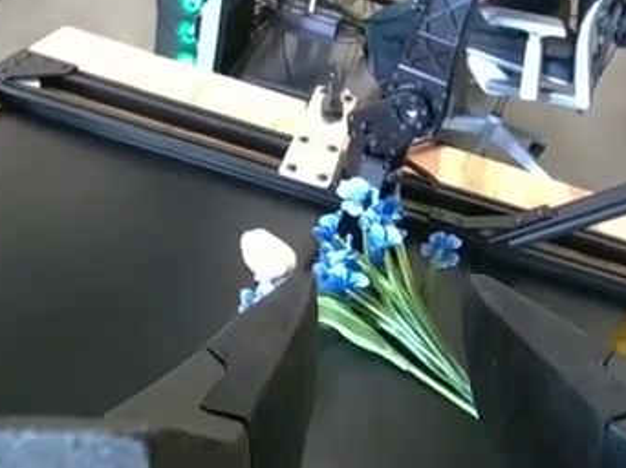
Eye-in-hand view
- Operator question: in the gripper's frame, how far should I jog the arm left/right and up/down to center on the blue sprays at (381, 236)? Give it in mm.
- The gripper should go 19 millimeters to the right and 129 millimeters down.
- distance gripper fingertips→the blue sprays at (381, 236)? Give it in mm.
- Looks like 359 millimeters.
